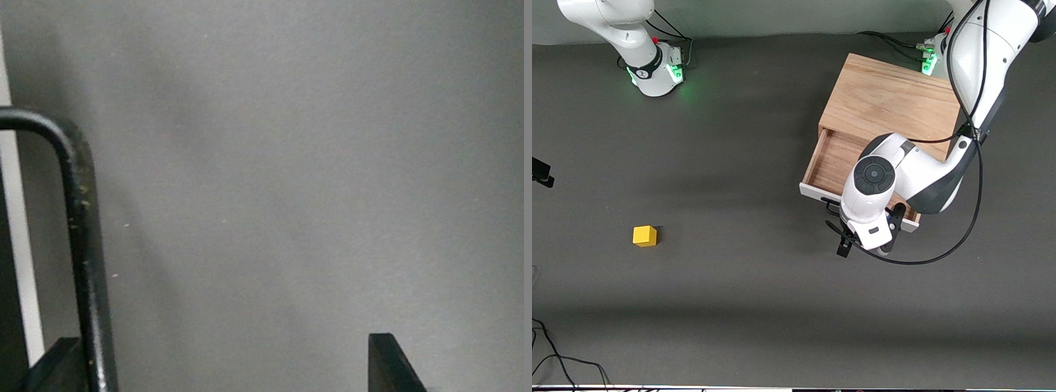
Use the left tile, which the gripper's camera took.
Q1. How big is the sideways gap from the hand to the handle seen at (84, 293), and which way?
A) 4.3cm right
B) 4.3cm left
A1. B

